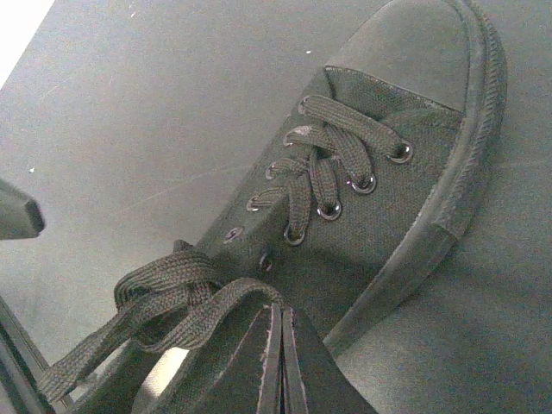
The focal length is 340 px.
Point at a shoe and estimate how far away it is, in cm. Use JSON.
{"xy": [360, 193], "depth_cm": 12.4}
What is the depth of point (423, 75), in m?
0.122
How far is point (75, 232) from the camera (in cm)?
27.8
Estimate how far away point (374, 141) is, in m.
0.122
